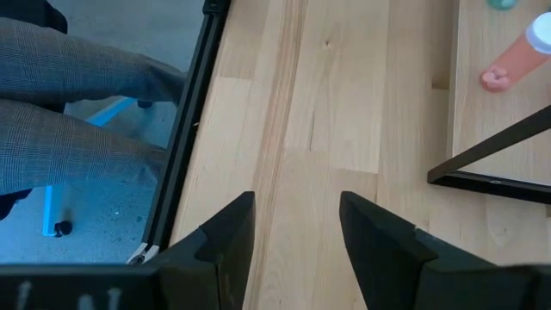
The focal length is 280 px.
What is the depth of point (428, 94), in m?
0.28
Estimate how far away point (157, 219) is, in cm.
28.2
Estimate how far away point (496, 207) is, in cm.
24.7
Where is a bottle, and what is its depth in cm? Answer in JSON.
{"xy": [527, 54], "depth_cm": 18.6}
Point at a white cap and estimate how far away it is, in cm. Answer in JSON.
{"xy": [538, 31], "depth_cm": 17.5}
